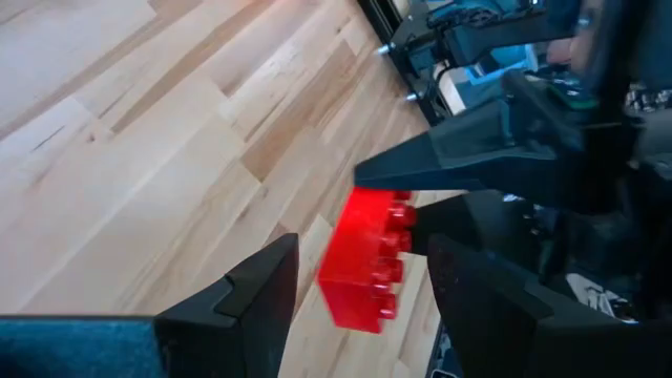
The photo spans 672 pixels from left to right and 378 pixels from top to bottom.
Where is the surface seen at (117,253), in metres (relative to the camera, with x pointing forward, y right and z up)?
(0.277, -0.181, -0.050)

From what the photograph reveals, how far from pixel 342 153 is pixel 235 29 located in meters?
0.21

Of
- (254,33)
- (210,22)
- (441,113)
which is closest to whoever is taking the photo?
(210,22)

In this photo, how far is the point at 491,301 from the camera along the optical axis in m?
0.07

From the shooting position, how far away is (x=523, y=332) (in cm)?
6.1

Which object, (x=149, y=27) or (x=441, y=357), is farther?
(x=441, y=357)

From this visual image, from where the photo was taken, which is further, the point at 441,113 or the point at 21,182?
the point at 441,113

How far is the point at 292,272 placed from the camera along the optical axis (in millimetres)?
94

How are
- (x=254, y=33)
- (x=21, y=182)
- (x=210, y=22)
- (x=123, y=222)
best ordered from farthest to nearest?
1. (x=254, y=33)
2. (x=210, y=22)
3. (x=123, y=222)
4. (x=21, y=182)

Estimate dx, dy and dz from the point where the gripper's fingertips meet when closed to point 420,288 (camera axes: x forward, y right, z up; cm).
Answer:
(48.8, 13.5, -15.0)

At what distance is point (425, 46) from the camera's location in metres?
0.59

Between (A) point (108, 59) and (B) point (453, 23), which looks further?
(B) point (453, 23)

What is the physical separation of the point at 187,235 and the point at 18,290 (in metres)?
0.12

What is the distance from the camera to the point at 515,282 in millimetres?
73

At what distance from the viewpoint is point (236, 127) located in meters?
0.37

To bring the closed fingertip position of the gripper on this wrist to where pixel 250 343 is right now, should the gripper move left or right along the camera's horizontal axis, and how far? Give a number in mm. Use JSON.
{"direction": "left", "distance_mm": 26}

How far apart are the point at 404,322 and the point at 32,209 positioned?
49.3cm

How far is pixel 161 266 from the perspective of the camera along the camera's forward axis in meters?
0.30

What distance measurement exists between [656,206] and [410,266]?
466 mm

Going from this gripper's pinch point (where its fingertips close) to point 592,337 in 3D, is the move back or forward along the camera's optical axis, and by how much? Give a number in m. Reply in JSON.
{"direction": "back", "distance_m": 0.063}

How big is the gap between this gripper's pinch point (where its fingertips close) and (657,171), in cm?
11.3

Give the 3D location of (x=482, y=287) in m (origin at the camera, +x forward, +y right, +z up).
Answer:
(0.074, 0.032, -0.021)

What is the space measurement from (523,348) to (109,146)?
322 mm

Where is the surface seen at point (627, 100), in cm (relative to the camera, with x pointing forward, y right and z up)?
(12.4, 10.6, 3.4)

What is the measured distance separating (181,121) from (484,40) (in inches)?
18.13

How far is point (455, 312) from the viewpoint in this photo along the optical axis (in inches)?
3.42

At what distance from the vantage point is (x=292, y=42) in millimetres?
446
